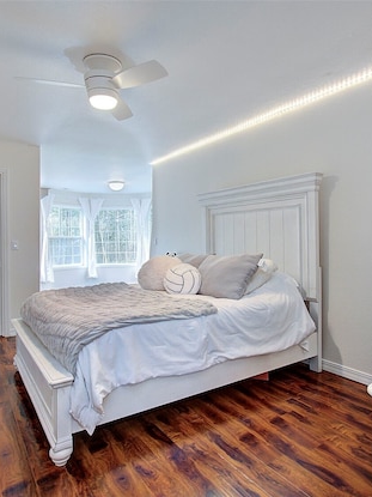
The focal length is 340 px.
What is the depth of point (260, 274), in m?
2.966
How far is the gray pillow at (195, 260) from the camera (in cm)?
341.8
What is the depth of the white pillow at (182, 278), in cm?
301.6
